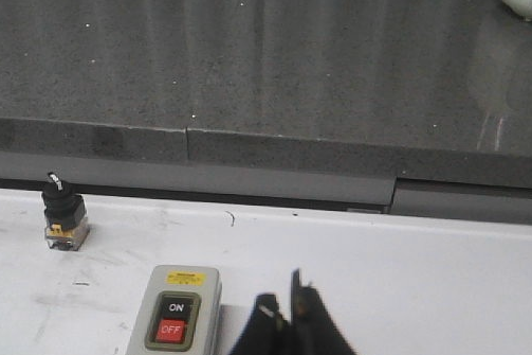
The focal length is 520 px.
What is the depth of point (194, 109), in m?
0.557
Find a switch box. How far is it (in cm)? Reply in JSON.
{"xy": [170, 349], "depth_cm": 36.0}
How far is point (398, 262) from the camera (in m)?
0.521
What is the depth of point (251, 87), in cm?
60.9
